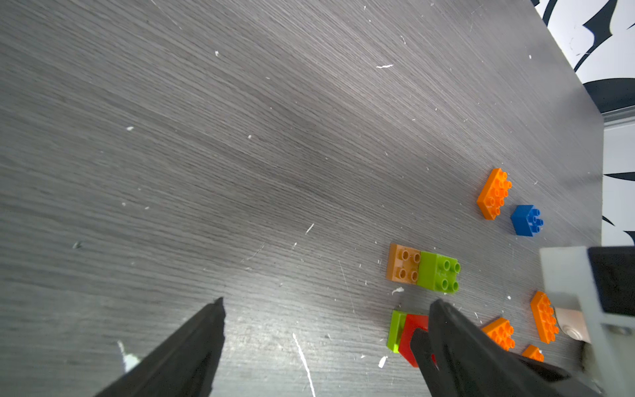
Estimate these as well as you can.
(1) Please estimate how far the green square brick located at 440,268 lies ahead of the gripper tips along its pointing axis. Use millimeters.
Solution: 93
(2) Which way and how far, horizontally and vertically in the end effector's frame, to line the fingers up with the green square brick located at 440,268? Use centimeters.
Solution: right by 11.0, down by 6.6
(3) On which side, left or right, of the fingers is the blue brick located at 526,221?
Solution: right
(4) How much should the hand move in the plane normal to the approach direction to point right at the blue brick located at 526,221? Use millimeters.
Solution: right by 291, down by 90
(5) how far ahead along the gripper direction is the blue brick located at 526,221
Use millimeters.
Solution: 201
